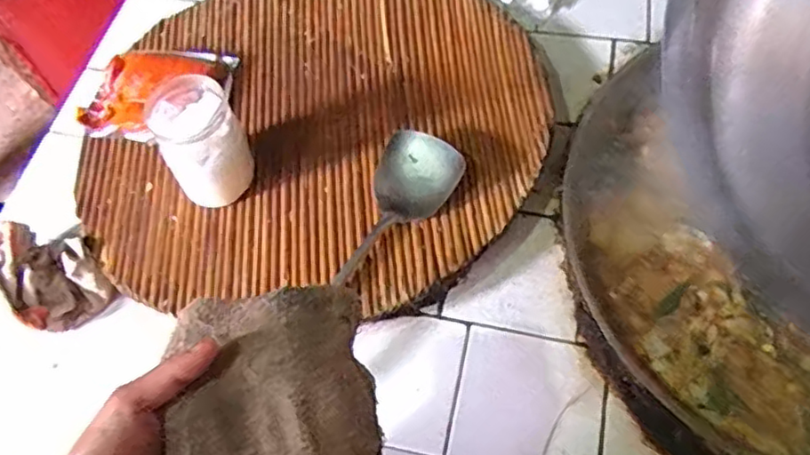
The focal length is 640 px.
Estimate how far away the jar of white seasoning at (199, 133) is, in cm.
68.5
